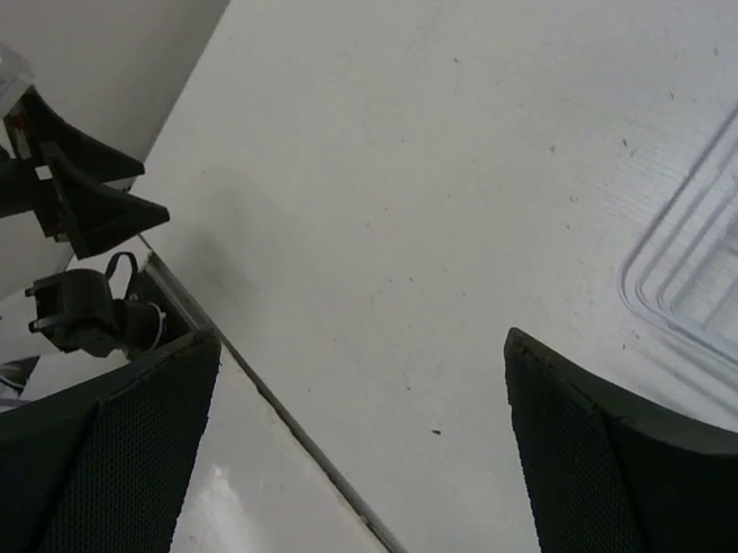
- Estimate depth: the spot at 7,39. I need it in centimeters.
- 69.1 centimetres
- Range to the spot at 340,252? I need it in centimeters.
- 52.8 centimetres
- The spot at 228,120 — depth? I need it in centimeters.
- 69.7 centimetres
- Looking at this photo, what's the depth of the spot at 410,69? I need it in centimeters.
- 52.7 centimetres
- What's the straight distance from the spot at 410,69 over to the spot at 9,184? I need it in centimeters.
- 37.6 centimetres
